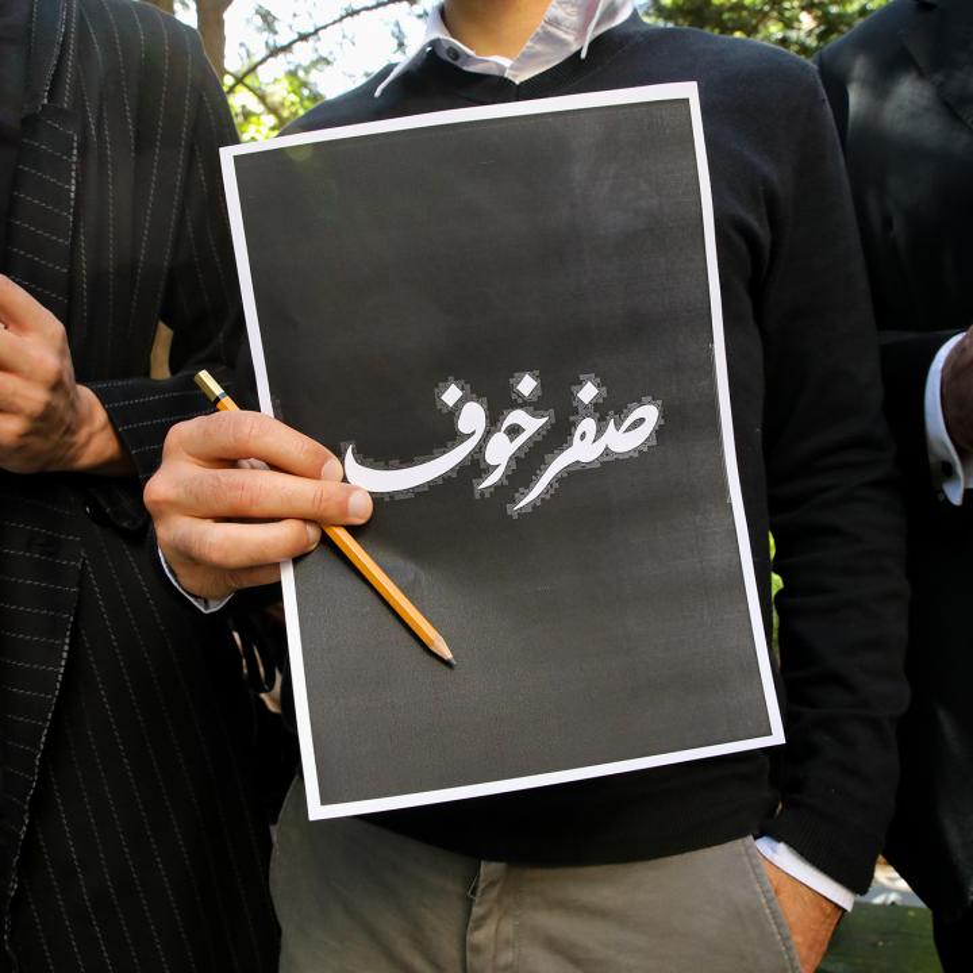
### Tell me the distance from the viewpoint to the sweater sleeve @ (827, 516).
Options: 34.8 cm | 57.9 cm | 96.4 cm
96.4 cm

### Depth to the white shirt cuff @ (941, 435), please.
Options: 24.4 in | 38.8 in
38.8 in

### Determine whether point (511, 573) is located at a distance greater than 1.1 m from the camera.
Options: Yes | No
No

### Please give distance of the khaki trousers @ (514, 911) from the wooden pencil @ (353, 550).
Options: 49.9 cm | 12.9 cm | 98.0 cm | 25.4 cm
25.4 cm

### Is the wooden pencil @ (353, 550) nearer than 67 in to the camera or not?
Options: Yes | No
Yes

